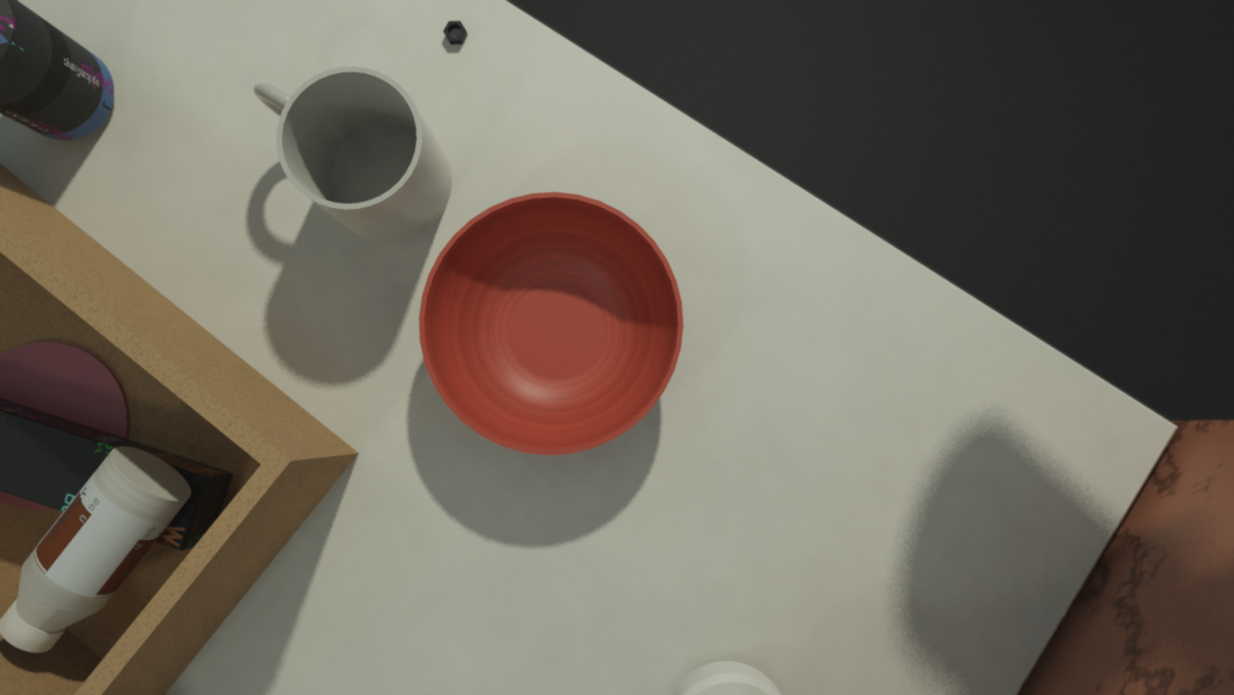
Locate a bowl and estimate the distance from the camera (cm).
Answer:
(551, 323), 57.6 cm

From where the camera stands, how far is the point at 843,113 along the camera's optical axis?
1531mm

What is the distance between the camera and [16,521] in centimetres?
56.8

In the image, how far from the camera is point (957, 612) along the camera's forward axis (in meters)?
0.565

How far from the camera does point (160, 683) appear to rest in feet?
1.749

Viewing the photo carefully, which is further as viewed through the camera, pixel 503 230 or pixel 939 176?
pixel 939 176

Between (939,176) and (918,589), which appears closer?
(918,589)

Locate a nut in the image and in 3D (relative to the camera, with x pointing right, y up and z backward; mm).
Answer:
(452, 26), at (-104, 204, -592)

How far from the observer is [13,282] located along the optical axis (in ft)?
1.902

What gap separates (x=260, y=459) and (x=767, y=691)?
30.4 cm

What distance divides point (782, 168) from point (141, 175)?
111.1 centimetres

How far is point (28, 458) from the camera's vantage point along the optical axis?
53.0cm

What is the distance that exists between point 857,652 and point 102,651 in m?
0.455

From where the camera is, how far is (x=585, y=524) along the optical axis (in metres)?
0.570

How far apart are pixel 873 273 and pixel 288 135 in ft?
1.162

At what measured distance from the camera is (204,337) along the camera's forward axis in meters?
0.559

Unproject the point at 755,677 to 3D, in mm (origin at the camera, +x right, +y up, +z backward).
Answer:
(79, -189, -532)

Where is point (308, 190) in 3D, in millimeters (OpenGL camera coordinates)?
(-168, 86, -508)

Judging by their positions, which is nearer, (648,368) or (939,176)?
(648,368)
